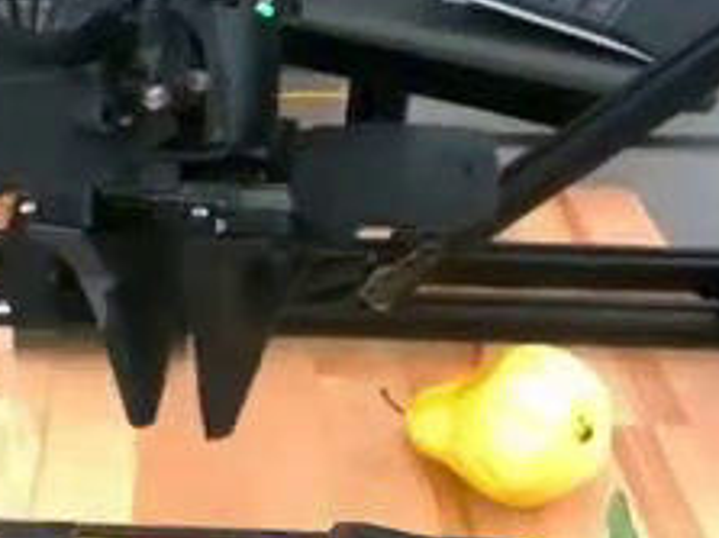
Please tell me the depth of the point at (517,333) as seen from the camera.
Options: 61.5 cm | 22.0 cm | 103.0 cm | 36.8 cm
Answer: 61.5 cm
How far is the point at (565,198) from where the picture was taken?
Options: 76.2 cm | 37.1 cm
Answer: 76.2 cm
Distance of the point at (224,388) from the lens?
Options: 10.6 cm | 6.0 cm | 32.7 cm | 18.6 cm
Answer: 32.7 cm
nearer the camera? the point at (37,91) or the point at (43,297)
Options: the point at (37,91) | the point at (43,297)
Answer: the point at (37,91)
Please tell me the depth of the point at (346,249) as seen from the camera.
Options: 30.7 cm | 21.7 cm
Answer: 30.7 cm
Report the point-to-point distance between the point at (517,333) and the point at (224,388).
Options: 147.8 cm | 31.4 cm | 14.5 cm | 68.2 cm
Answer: 31.4 cm
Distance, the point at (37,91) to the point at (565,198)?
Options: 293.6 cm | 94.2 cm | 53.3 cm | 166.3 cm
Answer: 53.3 cm
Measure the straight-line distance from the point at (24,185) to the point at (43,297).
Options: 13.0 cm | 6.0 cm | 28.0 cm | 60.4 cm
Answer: 28.0 cm
